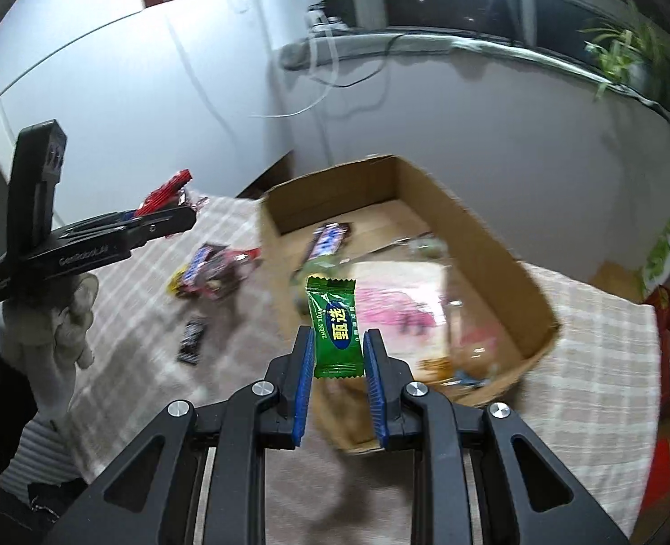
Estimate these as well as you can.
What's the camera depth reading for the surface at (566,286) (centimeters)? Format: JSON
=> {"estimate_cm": 21.6}
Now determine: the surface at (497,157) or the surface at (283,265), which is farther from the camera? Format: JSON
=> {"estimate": "surface at (497,157)"}
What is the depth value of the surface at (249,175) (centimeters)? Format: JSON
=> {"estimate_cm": 67.1}
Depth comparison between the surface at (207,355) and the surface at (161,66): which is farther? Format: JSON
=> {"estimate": "surface at (161,66)"}
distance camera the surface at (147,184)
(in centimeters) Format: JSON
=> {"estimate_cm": 42.8}
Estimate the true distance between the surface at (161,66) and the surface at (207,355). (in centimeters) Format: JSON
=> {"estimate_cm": 52.6}
